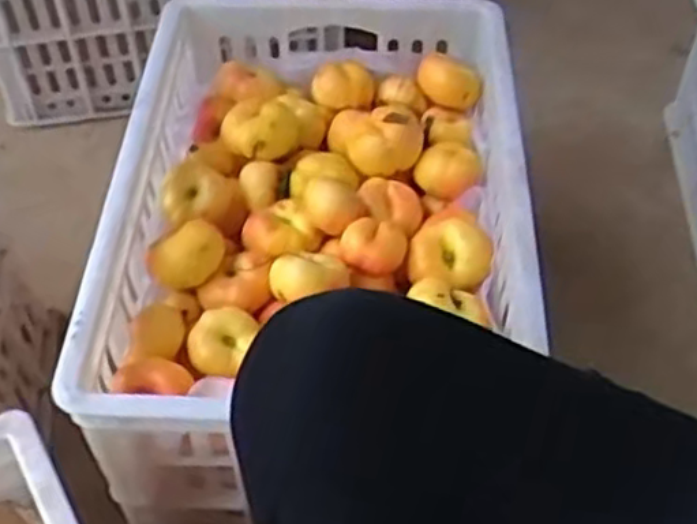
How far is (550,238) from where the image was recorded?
1.030 meters

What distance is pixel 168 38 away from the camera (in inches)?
33.11

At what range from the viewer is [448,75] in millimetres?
890

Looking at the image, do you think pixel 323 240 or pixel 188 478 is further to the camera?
pixel 323 240

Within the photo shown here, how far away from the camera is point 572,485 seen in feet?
1.878

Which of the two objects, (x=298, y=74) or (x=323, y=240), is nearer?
(x=323, y=240)

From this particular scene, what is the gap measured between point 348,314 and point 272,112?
0.404 metres

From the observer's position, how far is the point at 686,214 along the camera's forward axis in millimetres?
1117

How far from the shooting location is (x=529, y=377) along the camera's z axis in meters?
0.519

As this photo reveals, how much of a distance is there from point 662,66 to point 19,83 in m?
0.875

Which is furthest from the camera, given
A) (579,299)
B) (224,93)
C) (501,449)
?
(579,299)

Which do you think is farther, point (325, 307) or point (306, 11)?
point (306, 11)

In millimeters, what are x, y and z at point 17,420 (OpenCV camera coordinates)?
(-225, 108, 590)

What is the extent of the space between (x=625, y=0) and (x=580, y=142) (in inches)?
12.31

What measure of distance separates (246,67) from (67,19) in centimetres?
32.6

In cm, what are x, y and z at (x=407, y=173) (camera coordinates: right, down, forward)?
(5.7, -8.6, 85.3)

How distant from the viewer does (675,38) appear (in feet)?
4.091

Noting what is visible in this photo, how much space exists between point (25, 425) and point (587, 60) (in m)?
0.904

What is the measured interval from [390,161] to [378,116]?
0.049m

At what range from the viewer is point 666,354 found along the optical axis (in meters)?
0.966

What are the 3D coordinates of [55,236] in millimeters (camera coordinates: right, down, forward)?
(-373, -32, 1105)

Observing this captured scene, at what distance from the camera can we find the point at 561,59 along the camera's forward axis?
1174mm

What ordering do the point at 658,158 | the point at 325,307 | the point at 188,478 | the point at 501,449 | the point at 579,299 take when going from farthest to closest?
the point at 658,158 → the point at 579,299 → the point at 188,478 → the point at 501,449 → the point at 325,307
